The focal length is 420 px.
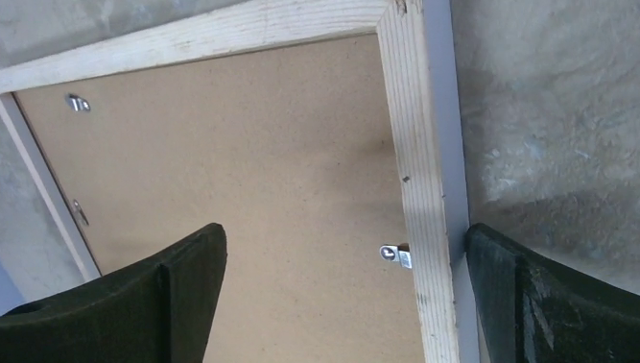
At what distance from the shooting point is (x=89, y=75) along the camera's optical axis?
0.792 ft

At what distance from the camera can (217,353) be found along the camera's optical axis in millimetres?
312

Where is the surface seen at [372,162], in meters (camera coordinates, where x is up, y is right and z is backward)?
(0.007, 0.020, -0.158)

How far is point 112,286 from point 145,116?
16.4 centimetres

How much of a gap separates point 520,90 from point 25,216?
1.665 ft

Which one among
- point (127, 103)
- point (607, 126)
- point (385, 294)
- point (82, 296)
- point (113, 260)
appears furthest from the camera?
point (113, 260)

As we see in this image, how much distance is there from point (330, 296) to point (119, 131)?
0.532 feet

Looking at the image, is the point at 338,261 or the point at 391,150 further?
the point at 338,261

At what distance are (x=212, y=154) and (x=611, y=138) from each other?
171 millimetres

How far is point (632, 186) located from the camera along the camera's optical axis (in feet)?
0.373

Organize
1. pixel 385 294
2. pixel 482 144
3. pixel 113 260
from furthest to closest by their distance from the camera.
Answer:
pixel 113 260 > pixel 385 294 > pixel 482 144

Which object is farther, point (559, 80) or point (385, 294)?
point (385, 294)

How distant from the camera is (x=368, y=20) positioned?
0.404 ft

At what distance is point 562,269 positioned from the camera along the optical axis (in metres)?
0.095

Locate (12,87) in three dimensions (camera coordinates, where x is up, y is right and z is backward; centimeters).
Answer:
(6.6, -21.7, -31.1)

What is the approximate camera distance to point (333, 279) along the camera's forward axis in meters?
0.199

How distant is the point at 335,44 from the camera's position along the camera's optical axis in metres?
0.146

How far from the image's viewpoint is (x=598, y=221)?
123 millimetres

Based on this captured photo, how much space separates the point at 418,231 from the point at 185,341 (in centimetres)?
8.0

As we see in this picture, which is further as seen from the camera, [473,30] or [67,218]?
[67,218]

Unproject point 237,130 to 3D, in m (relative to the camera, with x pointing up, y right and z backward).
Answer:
(0.024, -0.038, -0.196)

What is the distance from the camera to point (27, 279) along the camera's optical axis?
576 millimetres

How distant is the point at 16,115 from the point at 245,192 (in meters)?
0.236
